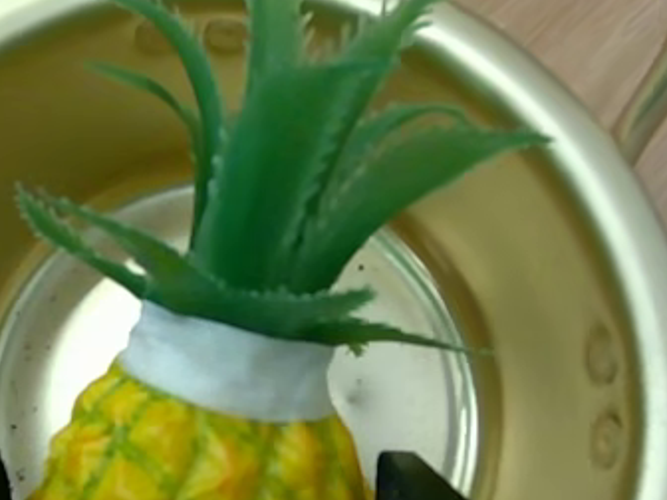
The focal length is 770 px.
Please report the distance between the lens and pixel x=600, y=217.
Estimated at 5.3 inches.

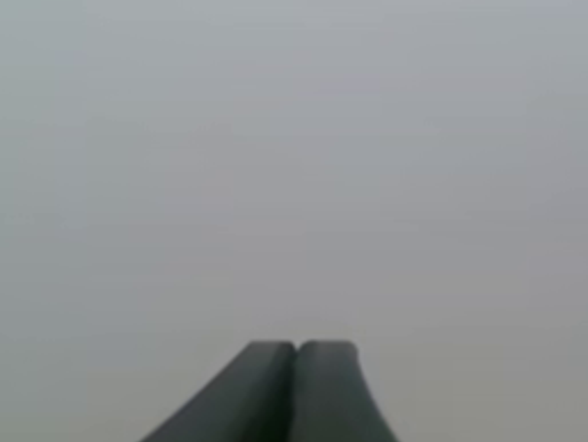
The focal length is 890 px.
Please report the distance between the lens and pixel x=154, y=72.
Estimated at 19.1 inches.

